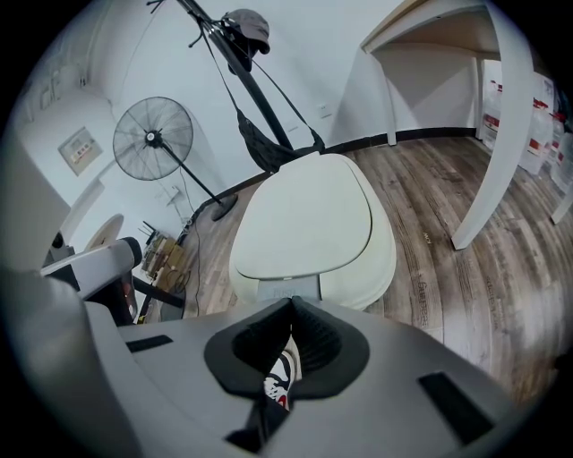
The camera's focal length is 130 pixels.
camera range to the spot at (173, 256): 1.367 m
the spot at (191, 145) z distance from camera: 1.025 m
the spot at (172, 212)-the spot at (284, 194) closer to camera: the spot at (284, 194)
